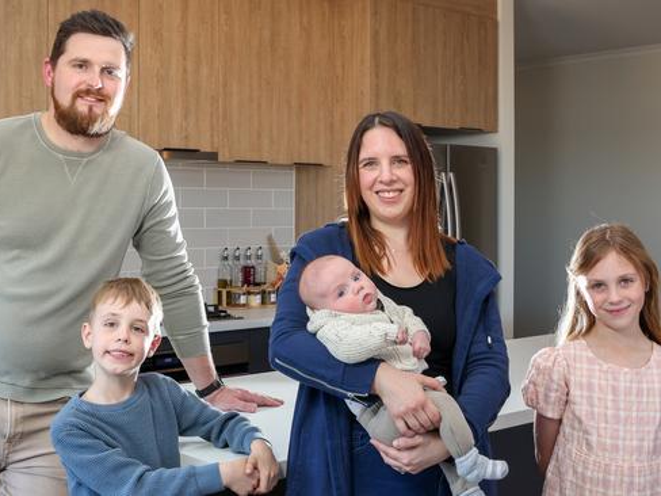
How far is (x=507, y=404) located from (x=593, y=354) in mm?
250

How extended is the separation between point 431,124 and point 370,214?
3496 mm

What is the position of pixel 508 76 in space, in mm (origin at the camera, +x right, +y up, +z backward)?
(1047, 1007, -5638)

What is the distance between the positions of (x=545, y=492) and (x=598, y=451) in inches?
6.6

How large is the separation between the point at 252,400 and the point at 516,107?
254 inches

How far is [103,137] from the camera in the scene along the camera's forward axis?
204 centimetres

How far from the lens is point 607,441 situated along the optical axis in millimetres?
2240

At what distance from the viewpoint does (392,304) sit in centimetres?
176

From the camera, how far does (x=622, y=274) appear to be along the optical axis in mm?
2301

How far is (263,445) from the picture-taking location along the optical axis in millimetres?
1750

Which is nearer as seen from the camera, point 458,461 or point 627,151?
point 458,461

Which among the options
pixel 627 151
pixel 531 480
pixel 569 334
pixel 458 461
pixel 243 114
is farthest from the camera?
pixel 627 151

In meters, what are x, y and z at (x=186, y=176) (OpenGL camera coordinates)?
(-0.72, 0.36, -4.80)

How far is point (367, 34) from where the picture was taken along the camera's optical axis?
4.94 metres

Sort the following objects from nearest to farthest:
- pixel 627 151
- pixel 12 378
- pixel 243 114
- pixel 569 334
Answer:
1. pixel 12 378
2. pixel 569 334
3. pixel 243 114
4. pixel 627 151

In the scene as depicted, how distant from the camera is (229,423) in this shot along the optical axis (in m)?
1.85

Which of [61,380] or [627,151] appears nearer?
[61,380]

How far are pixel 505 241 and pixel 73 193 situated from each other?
13.0 ft

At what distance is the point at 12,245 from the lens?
1.94 meters

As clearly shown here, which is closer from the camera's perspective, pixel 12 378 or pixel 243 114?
pixel 12 378

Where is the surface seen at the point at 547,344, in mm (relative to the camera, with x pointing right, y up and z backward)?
(804, -358, -3550)

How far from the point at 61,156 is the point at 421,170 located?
0.75 meters

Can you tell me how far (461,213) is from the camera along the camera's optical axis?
5.39m
